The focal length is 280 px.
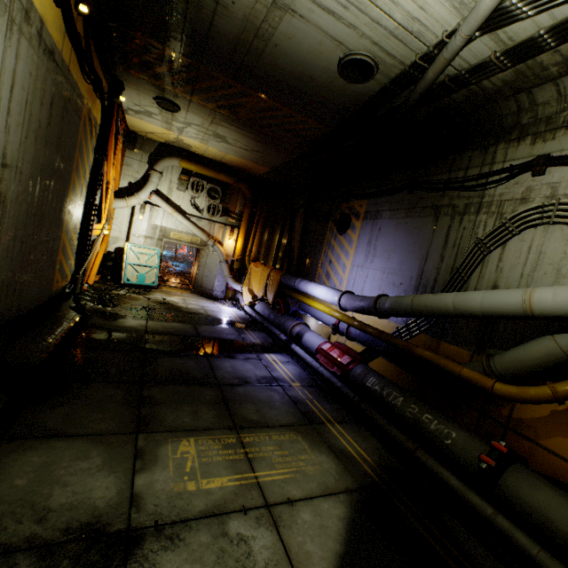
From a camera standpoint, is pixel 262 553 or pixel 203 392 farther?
pixel 203 392

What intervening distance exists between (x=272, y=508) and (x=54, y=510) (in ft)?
7.42

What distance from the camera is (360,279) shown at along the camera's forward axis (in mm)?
9375

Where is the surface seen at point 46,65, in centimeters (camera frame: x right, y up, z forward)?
(-356, 328, 426)

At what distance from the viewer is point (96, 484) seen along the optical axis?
319cm

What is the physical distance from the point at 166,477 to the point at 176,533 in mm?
746

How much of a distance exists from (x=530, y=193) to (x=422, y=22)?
3.64 meters

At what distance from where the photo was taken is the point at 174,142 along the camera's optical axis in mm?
13500

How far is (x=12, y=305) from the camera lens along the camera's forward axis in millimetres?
4707

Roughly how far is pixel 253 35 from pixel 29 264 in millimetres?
6111

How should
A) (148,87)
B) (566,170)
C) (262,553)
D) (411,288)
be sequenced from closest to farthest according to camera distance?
(262,553) < (566,170) < (411,288) < (148,87)

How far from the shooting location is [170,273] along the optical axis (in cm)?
1970

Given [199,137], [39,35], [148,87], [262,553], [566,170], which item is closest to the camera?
[262,553]

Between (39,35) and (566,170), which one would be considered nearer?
(39,35)

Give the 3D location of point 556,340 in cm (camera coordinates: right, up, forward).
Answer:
(404, -84, 421)

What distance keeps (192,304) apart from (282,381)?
7.31m

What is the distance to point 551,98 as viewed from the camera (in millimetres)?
5332

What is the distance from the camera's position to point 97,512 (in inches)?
114

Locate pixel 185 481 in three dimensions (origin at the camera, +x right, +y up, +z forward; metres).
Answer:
(-1.22, -2.43, 3.50)

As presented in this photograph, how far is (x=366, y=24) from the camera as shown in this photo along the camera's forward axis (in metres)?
4.86

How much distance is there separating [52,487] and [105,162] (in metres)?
9.38

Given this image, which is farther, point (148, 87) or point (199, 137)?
point (199, 137)

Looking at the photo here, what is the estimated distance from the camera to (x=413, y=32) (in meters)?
4.80
